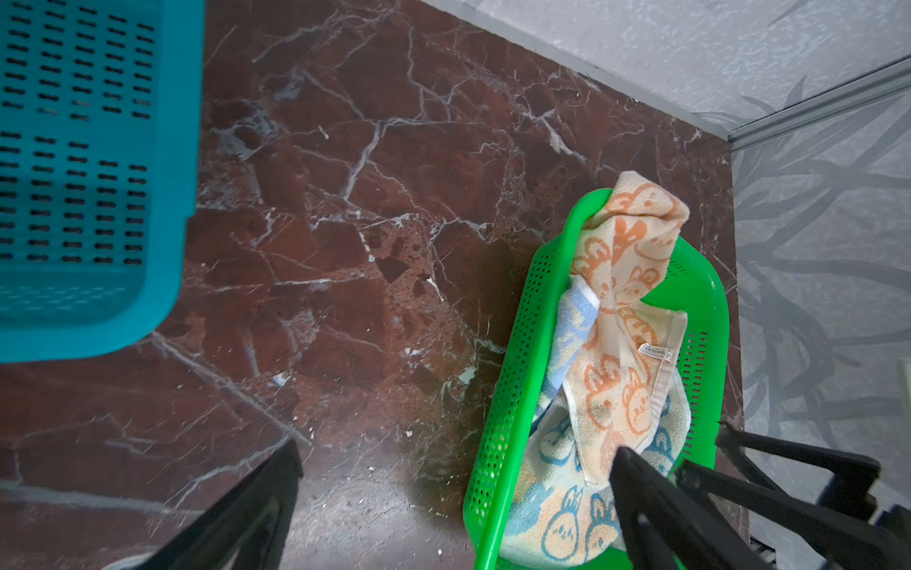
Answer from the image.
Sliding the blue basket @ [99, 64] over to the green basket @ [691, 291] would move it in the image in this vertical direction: down.
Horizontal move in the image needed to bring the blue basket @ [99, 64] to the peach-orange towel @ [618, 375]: right.
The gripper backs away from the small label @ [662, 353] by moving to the left.
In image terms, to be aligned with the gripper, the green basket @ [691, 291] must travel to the left.
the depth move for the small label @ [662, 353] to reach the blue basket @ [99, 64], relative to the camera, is closer
